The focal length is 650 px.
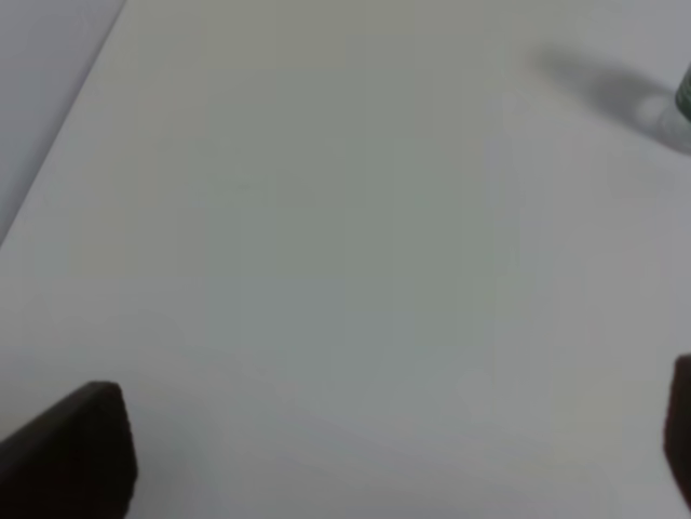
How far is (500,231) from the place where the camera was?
1.341 feet

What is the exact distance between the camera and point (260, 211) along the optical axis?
0.41 m

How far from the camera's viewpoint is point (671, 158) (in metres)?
0.45

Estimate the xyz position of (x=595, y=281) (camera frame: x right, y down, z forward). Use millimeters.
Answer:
(148, 15, 389)

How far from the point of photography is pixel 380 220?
41.1 cm

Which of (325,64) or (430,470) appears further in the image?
(325,64)

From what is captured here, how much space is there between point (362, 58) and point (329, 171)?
0.377 ft

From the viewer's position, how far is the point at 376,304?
1.234ft

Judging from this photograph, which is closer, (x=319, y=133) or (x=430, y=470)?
(x=430, y=470)

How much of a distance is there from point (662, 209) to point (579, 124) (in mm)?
83

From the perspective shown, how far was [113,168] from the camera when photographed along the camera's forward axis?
42.9 centimetres

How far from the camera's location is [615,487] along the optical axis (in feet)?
1.04

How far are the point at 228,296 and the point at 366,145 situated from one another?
14.5 centimetres

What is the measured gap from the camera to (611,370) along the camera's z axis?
0.36 metres

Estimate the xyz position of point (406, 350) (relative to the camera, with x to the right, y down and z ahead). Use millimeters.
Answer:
(34, 52, 360)

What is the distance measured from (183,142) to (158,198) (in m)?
0.05
